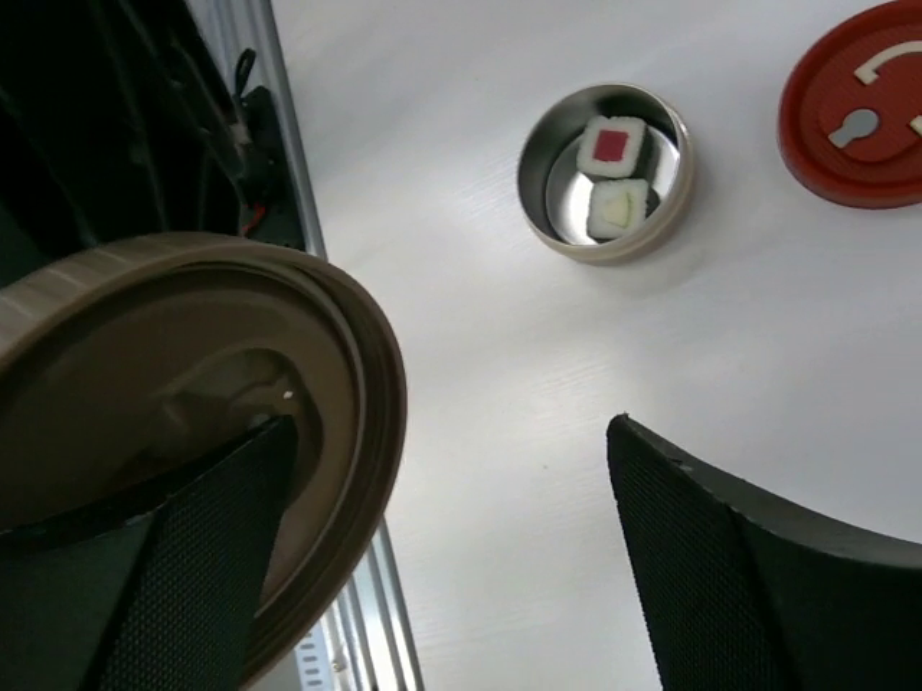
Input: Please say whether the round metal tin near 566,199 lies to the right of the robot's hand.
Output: yes
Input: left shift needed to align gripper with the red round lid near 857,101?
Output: no
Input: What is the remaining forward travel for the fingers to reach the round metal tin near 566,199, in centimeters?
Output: 27.8 cm
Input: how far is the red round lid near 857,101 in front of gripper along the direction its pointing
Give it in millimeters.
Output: 239 mm
